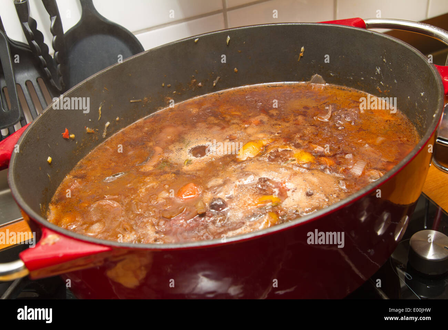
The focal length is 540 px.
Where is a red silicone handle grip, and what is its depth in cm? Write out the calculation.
Location: (61, 255)
Edges: (20, 258), (111, 250)
Apparent span = √((111 − 20)² + (258 − 250)²) = 91 px
True span ≈ 7.0 cm
Depth = focal length × true span ÷ apparent span = 540 × 7.0 ÷ 91 = 41.5 cm
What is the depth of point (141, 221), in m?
0.547
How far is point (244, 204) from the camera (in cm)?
54.1
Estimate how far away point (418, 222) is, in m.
0.594
